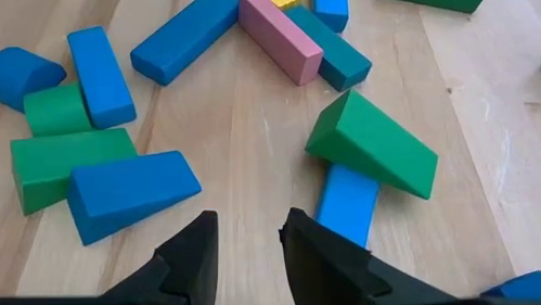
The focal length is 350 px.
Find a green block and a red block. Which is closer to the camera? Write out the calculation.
Green block: pixel (359, 139), depth ≈ 16.6 cm
Red block: pixel (286, 42), depth ≈ 21.9 cm
Comparison: 16.6 < 21.9
Closer: green block
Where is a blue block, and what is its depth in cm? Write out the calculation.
Pixel: (172, 47)
Opposite edges: (173, 18), (203, 51)
Size in pixels = sqrt((203 - 173)^2 + (51 - 18)^2) = 45 px
Real size ≈ 3.1 cm
Depth = focal length * real size / size in pixels = 350 * 3.1 / 45 = 24.1 cm
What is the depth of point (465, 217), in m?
0.182
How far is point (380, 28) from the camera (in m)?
0.262
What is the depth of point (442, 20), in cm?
26.9
